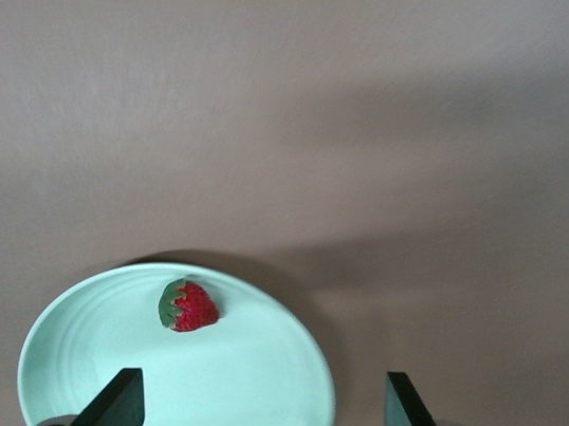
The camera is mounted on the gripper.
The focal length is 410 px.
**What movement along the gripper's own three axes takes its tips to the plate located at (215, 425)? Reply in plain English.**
Travel 4.4 centimeters left, 8.0 centimeters down and 11.9 centimeters forward.

